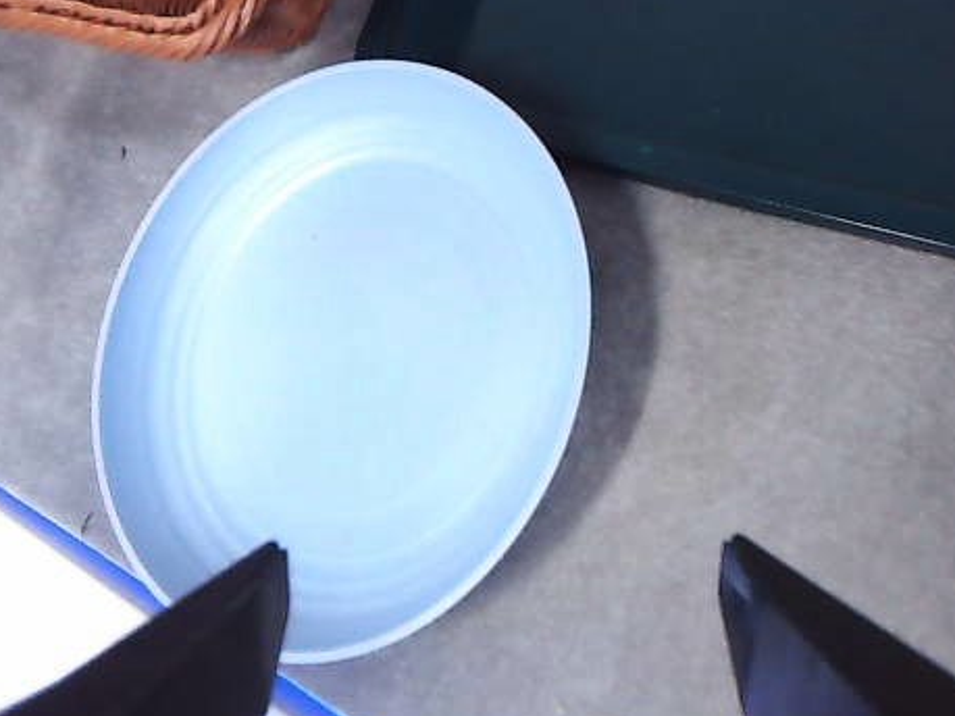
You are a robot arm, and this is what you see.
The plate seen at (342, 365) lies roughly 0.218 m from the fingertips.
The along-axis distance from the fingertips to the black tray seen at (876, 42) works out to 0.177 m.
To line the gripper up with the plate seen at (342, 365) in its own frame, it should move 0.058 m to the left and 0.056 m down.
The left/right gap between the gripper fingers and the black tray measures 0.106 m to the right.
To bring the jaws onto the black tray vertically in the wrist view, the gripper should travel 0.055 m up.
